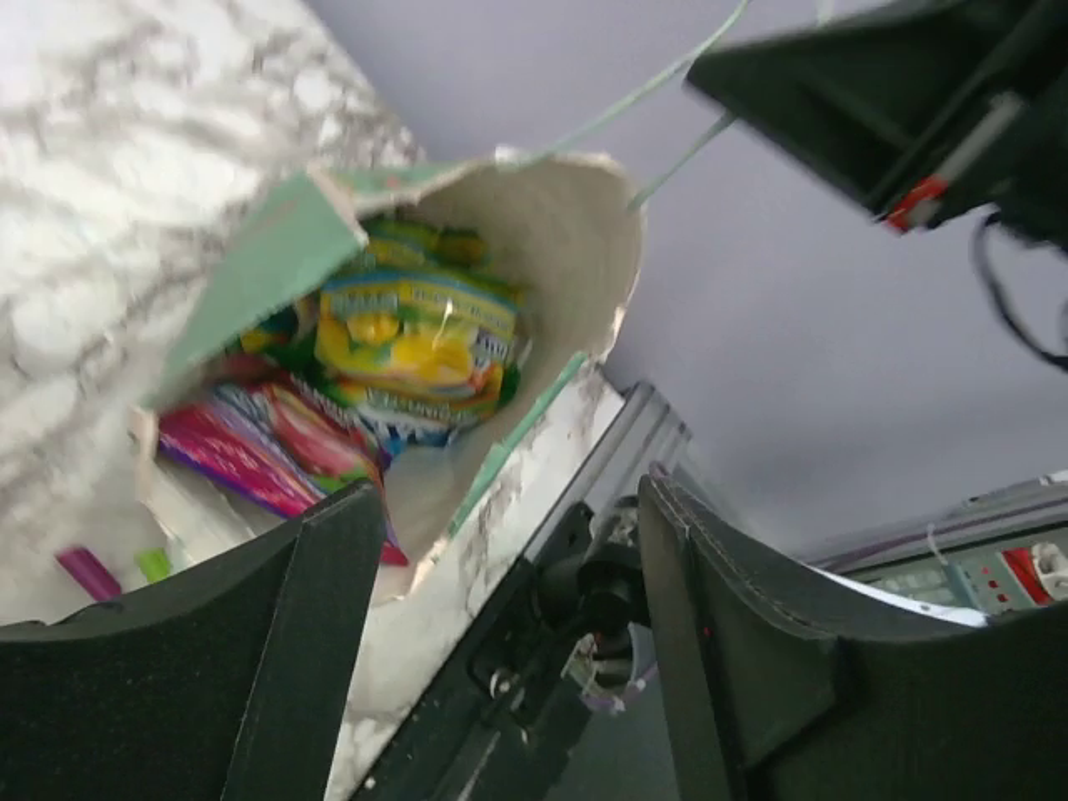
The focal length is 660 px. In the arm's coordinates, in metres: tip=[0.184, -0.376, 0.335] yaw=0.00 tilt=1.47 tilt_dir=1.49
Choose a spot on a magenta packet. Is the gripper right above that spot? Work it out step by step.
Magenta packet: pixel (276, 443)
Spot straight below the gripper: (164, 684)
Offset right in the image: about -0.005 m (measured in the arm's xy plane; from this camera angle, the point appears right of the landing spot)
Offset up in the image: about 0.092 m
Image right, in the arm's axes = (cos(yaw), sin(yaw)) = (cos(0.00), sin(0.00)) = (1.000, 0.000)
Image up, in the arm's axes = (-sin(yaw), cos(yaw)) = (0.000, 1.000)
Move = offset right * image right + offset up * image up = -0.005 * (1.000, 0.000) + 0.092 * (0.000, 1.000) = (-0.005, 0.092) m
Target = tip + move = (0.184, -0.376) + (-0.005, 0.092) = (0.179, -0.284) m
Length of the move = sqrt((-0.005)^2 + 0.092^2) = 0.092 m
Lined up (within 0.02 m)? 0.092 >= 0.02, so no
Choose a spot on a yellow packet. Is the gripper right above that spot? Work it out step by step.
Yellow packet: pixel (418, 334)
Spot straight below the gripper: (164, 684)
Offset right in the image: about 0.060 m
Offset up in the image: about 0.187 m
Image right, in the arm's axes = (cos(yaw), sin(yaw)) = (cos(0.00), sin(0.00)) = (1.000, 0.000)
Image up, in the arm's axes = (-sin(yaw), cos(yaw)) = (0.000, 1.000)
Move = offset right * image right + offset up * image up = 0.060 * (1.000, 0.000) + 0.187 * (0.000, 1.000) = (0.060, 0.187) m
Target = tip + move = (0.184, -0.376) + (0.060, 0.187) = (0.244, -0.189) m
Length of the move = sqrt(0.060^2 + 0.187^2) = 0.196 m
Lined up (within 0.02 m)? 0.196 >= 0.02, so no
